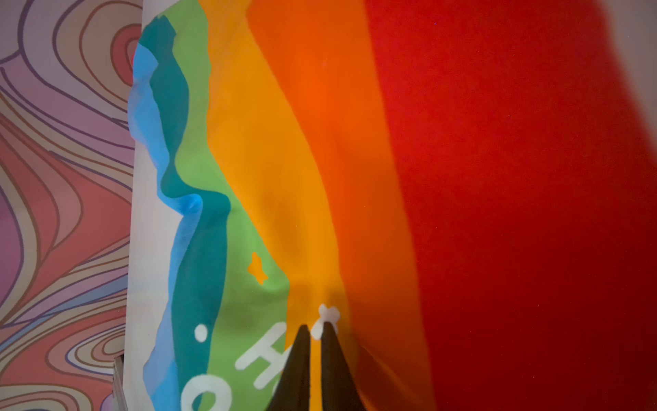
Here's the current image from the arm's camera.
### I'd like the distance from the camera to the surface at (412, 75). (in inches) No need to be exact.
Roughly 3in.

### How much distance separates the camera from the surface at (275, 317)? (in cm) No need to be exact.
13cm.

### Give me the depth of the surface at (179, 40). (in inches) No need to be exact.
Roughly 7in.

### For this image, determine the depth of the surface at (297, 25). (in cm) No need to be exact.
About 10cm.

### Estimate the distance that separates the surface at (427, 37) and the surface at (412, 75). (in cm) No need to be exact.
Looks like 1cm.

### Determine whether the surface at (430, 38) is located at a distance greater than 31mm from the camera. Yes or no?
yes

